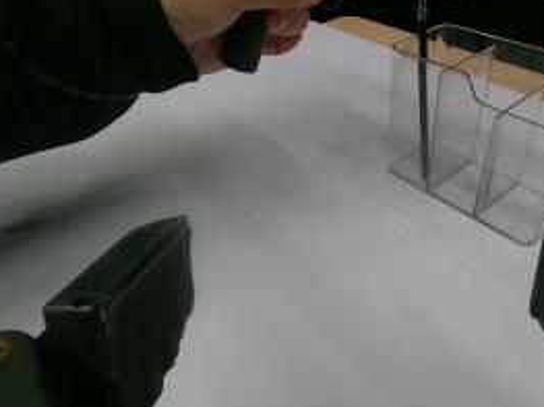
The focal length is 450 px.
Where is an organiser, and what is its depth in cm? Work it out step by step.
Position in the image: (493, 149)
Endpoints: (448, 200), (518, 44)
Size in pixels = √((518 − 448)² + (200 − 44)²) = 171 px
Physical size ≈ 11.2 cm
Distance = focal length × physical size / size in pixels = 450 × 11.2 / 171 = 29.5 cm
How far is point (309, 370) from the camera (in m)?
0.239
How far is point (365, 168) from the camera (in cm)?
37.0
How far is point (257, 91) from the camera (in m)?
0.485
